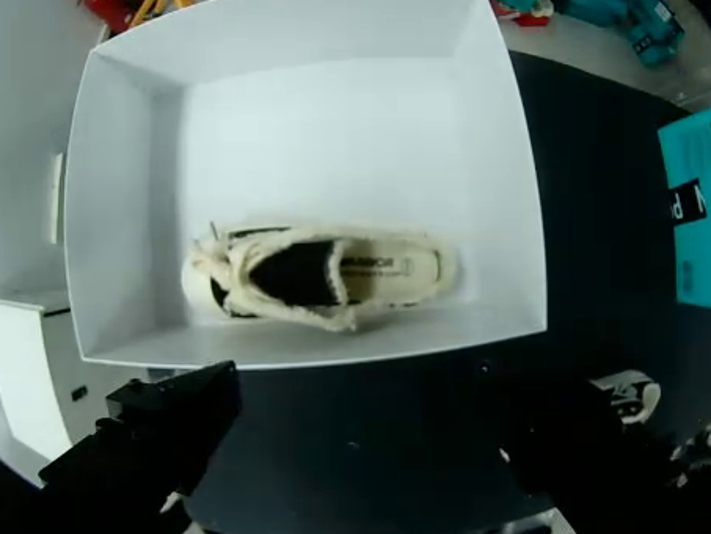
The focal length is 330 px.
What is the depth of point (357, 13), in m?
0.251
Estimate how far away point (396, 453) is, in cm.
34.5
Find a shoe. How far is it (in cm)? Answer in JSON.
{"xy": [317, 275], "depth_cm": 27.8}
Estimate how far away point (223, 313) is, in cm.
29.3
